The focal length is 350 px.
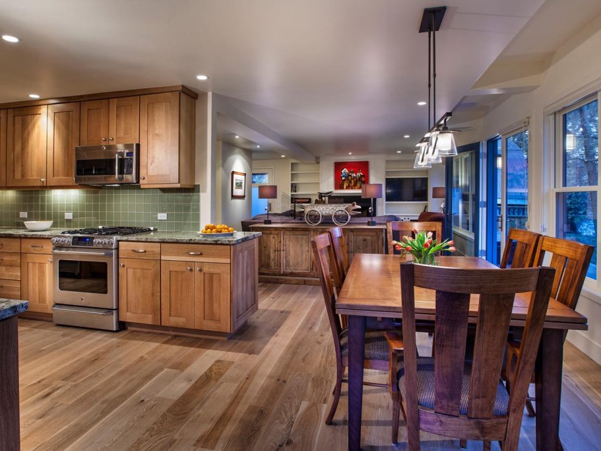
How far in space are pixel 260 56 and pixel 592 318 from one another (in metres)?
3.31

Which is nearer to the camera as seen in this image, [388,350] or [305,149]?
[388,350]

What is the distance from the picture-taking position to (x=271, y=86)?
3604mm

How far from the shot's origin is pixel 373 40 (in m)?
2.59

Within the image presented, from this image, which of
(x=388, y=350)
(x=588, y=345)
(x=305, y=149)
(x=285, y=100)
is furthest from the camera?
(x=305, y=149)

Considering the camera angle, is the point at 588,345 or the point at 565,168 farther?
the point at 565,168

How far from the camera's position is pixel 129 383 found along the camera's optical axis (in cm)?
231

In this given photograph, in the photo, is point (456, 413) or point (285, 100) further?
point (285, 100)

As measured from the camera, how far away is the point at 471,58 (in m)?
2.93

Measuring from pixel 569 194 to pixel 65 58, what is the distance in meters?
4.48

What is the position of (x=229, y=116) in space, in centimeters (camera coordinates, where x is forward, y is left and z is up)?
(420, 86, 130)

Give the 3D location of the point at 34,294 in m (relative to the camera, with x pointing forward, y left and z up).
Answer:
(3.46, 2.66, -0.68)

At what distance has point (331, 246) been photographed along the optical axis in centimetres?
220

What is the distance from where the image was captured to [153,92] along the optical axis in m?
3.52

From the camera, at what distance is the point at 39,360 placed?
2.60m

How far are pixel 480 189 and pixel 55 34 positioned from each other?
5.01 metres

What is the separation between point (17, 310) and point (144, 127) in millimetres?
2837

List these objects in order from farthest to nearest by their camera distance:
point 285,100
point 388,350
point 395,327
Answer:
point 285,100 > point 395,327 > point 388,350

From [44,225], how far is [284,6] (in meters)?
3.38

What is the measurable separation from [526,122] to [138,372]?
14.3ft

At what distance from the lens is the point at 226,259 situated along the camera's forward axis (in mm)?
2989

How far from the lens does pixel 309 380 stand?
2.37 meters

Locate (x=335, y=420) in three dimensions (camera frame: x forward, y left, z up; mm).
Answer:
(1937, -191, -1071)
